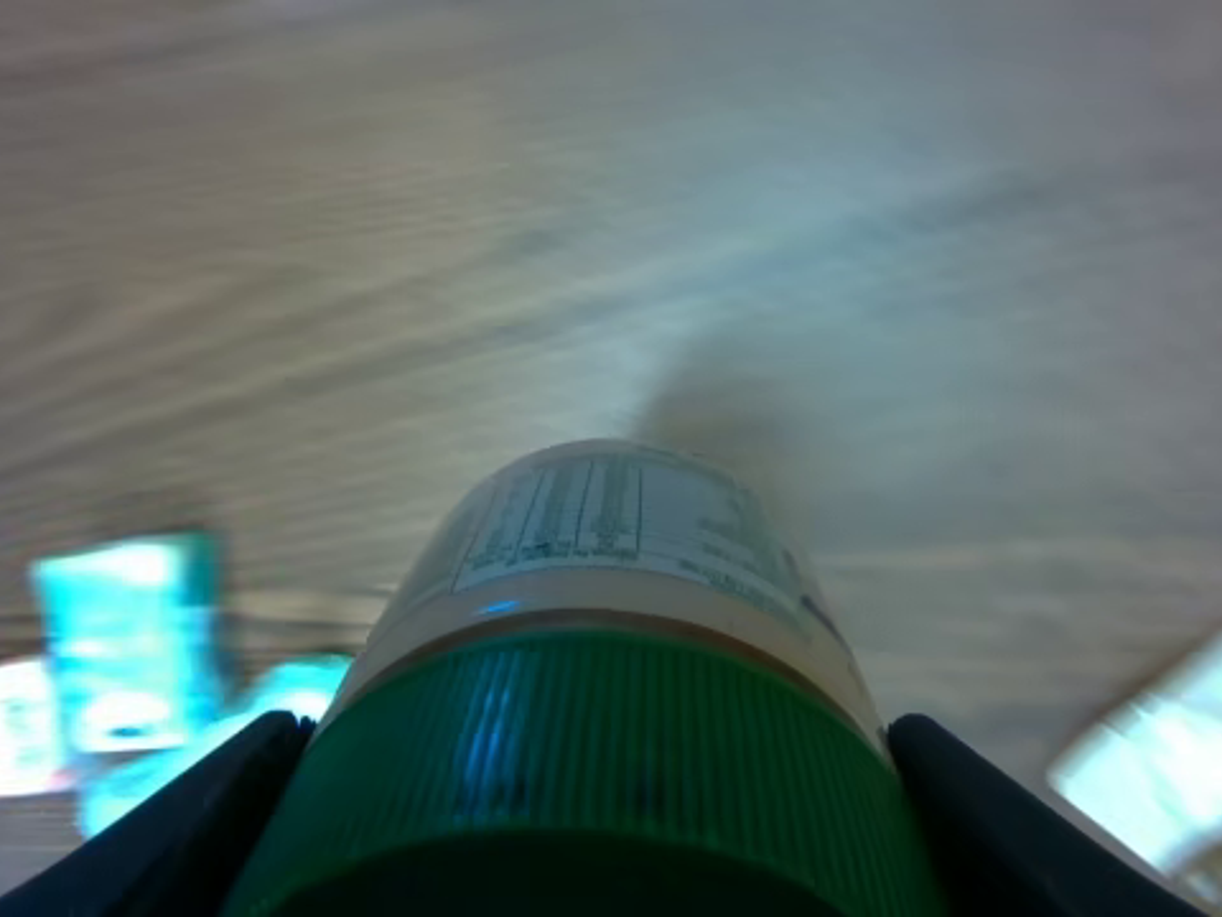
the teal packet seen at (128, 589)_width	6 centimetres.
